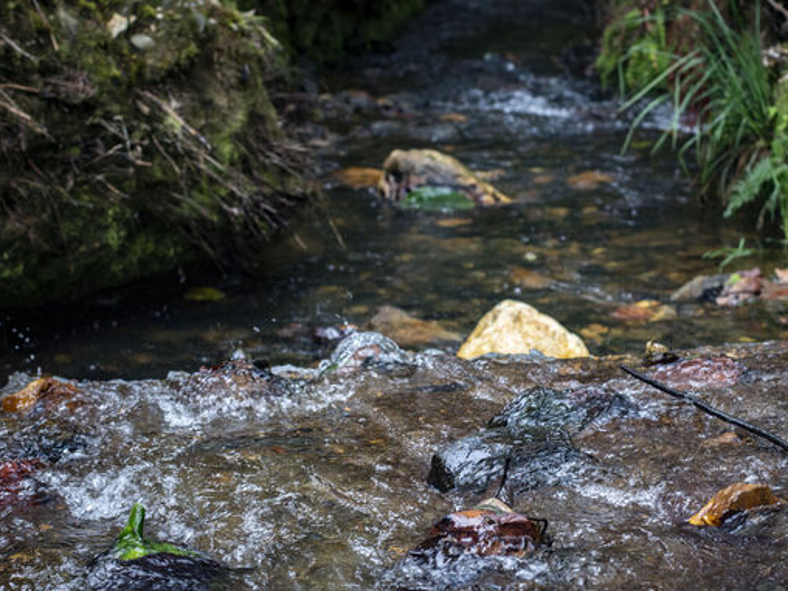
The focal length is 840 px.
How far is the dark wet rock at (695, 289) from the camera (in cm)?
438.7
